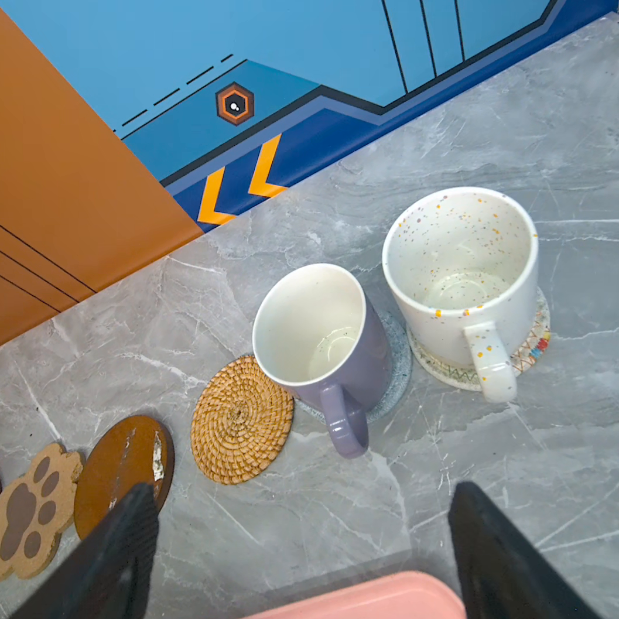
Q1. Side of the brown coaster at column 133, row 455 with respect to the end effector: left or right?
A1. left

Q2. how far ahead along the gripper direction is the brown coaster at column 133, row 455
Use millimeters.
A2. around 206 mm

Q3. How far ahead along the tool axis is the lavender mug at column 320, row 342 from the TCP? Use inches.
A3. around 8.9 in

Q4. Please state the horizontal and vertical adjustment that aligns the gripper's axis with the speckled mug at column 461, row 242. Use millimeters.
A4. right: 117 mm and down: 24 mm

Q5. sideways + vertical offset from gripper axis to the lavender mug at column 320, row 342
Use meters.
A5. right: 0.013 m and down: 0.118 m

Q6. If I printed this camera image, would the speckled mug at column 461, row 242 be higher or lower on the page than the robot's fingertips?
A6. higher

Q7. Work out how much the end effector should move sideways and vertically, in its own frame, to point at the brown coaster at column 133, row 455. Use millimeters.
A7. left: 165 mm and down: 225 mm

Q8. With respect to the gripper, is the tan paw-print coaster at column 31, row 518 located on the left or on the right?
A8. left

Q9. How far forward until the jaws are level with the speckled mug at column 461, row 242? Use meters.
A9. around 0.213 m

